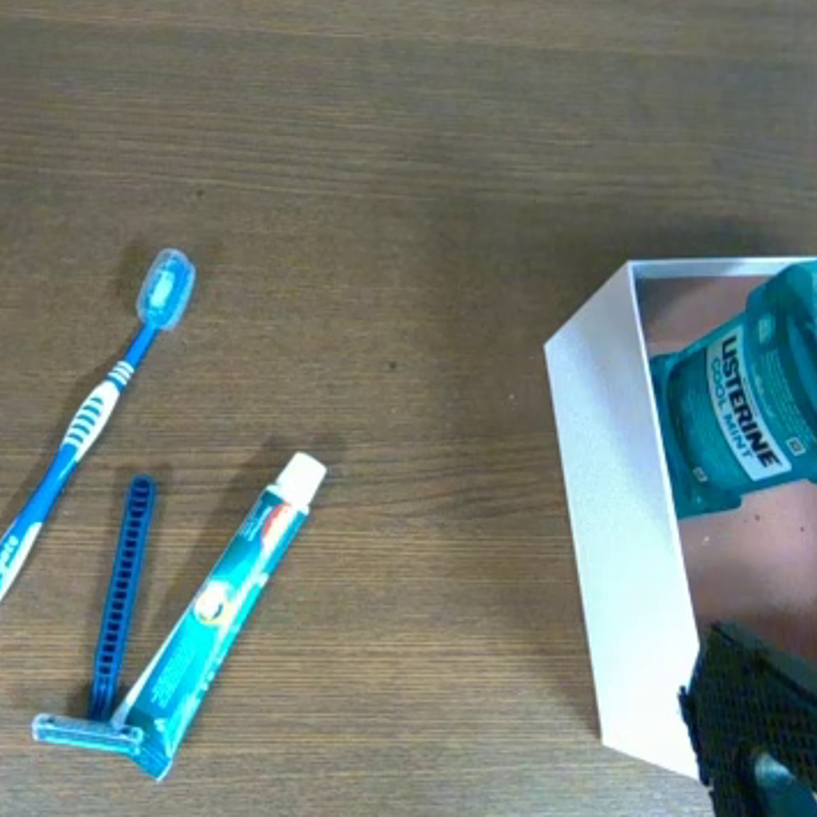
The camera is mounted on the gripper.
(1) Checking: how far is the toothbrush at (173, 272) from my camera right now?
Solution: 351 millimetres
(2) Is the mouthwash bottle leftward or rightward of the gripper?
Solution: right
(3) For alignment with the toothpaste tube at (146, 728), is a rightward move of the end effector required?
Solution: no
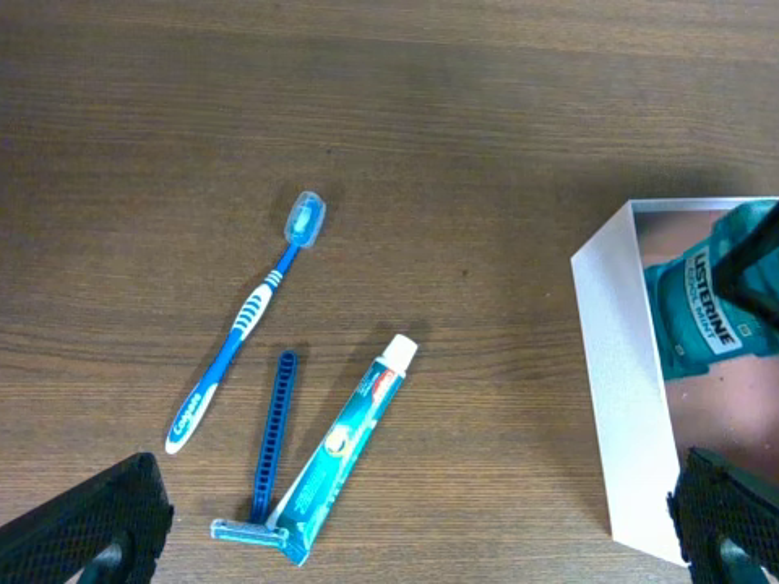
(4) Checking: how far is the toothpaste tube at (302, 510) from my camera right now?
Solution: 306 millimetres
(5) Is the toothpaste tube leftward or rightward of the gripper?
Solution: left
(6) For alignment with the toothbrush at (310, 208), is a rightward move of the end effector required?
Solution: no
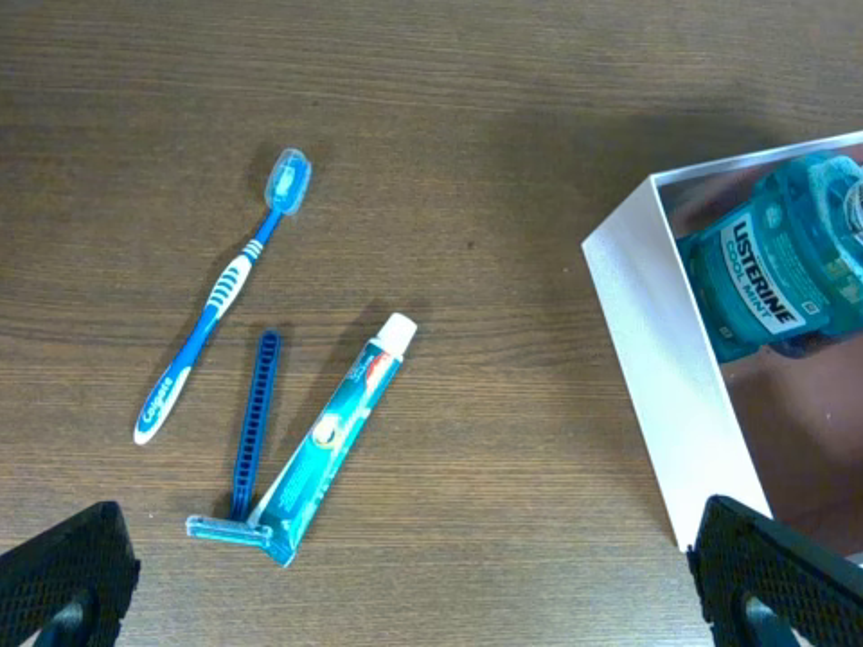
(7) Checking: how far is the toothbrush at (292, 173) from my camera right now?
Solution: 338 millimetres
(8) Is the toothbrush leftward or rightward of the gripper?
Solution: left
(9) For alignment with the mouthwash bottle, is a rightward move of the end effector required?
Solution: yes
